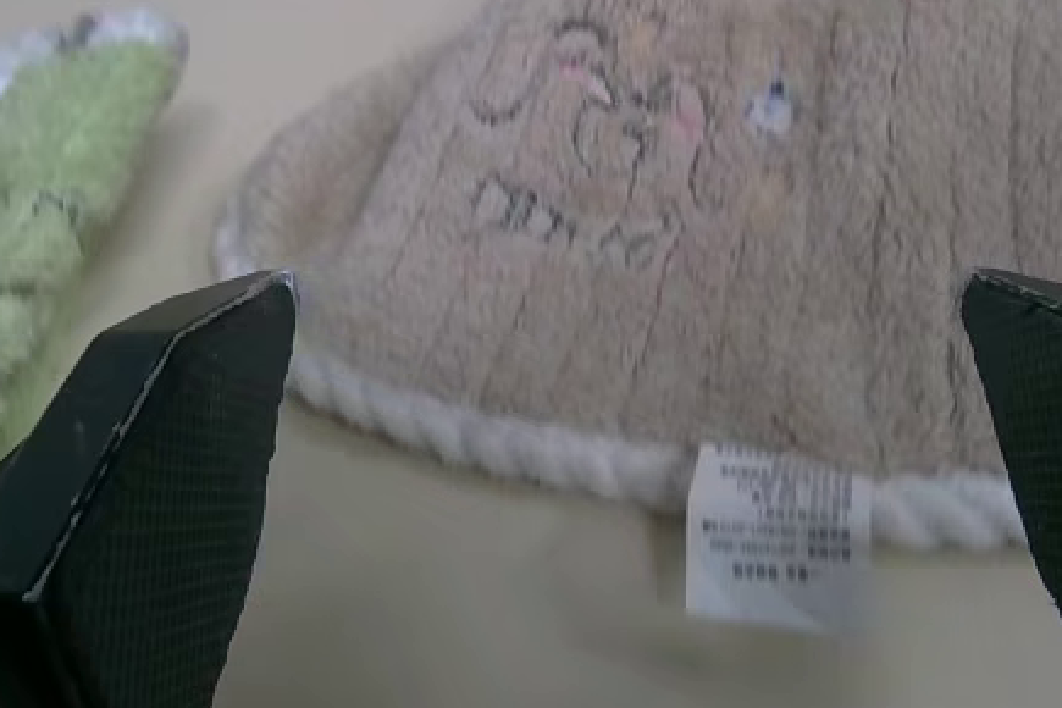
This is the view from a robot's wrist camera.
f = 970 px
Q1. Jaw opening for the small care tag located at 775,523?
1) 35 millimeters
2) 50 millimeters
3) 24 millimeters
A1. 3

